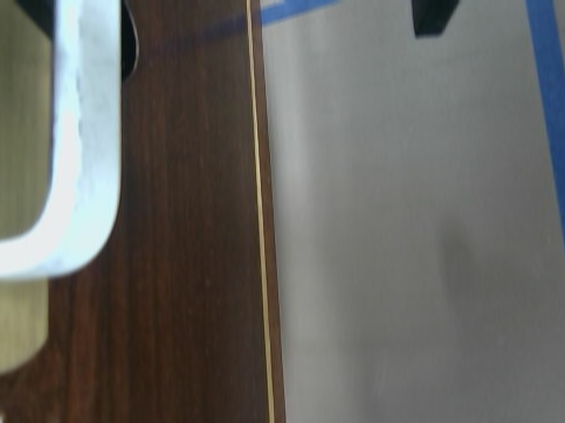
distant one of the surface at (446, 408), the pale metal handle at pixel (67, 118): The surface at (446, 408).
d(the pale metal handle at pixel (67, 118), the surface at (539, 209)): 17.9 cm.
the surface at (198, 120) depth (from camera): 22.1 cm.
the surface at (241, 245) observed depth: 23.6 cm.
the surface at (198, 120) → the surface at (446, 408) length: 15.5 cm.
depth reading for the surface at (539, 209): 21.4 cm.
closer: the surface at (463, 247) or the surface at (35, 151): The surface at (35, 151).
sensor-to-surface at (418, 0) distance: 13.9 cm.
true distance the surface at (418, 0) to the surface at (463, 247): 11.8 cm.
